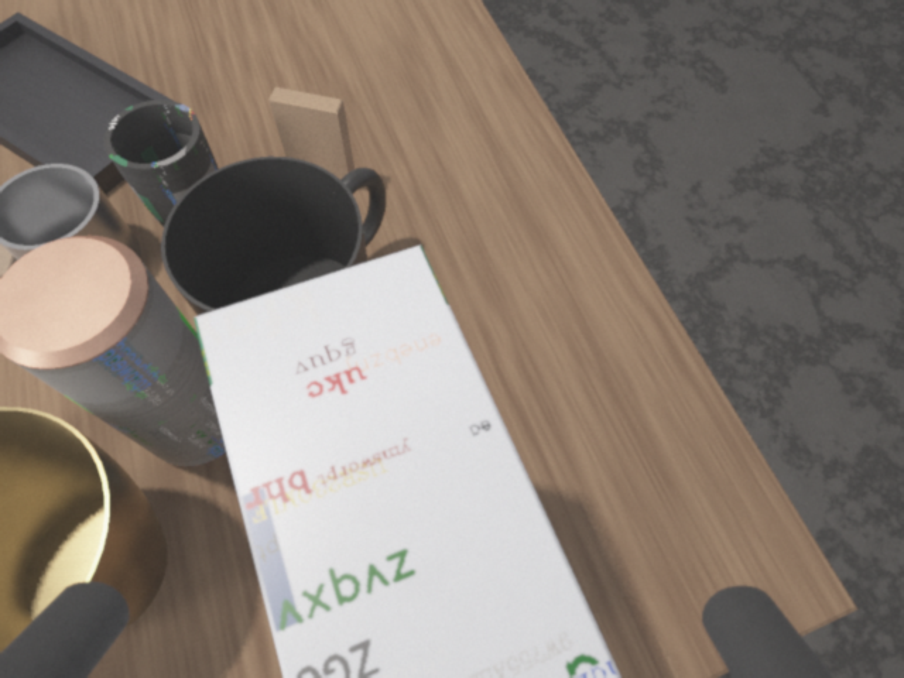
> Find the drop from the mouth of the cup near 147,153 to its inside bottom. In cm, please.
7
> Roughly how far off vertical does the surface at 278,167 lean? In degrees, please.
1
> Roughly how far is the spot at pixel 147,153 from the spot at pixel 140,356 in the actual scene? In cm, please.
19
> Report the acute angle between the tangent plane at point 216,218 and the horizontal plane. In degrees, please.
89
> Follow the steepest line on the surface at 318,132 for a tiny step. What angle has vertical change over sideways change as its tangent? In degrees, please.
90
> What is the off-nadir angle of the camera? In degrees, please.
26
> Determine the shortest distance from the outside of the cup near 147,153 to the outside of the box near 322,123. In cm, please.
4
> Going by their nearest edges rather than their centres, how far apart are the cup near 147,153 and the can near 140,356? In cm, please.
9
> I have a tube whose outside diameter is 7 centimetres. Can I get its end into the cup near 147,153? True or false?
False
